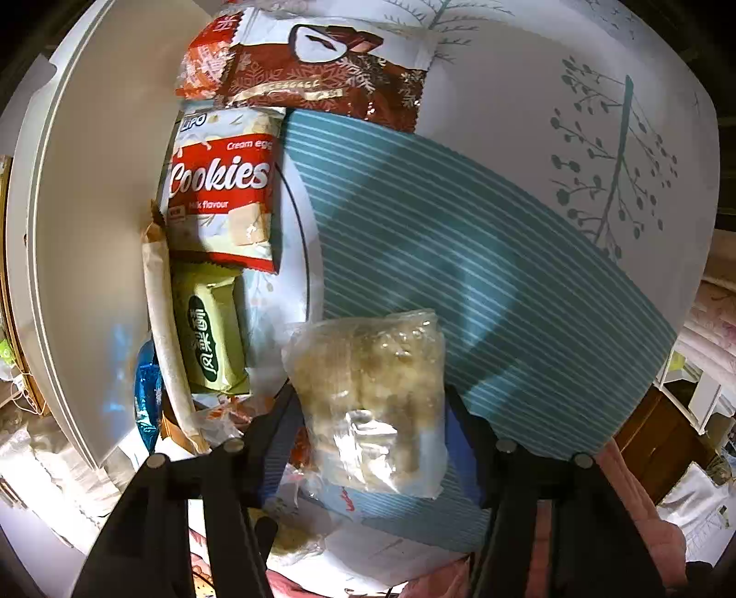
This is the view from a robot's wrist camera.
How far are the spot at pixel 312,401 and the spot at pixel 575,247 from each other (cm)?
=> roughly 13.0 cm
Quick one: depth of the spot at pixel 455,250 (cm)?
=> The camera is 10.8 cm from the spot at pixel 455,250.
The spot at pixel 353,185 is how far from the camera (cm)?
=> Around 10.7 cm.
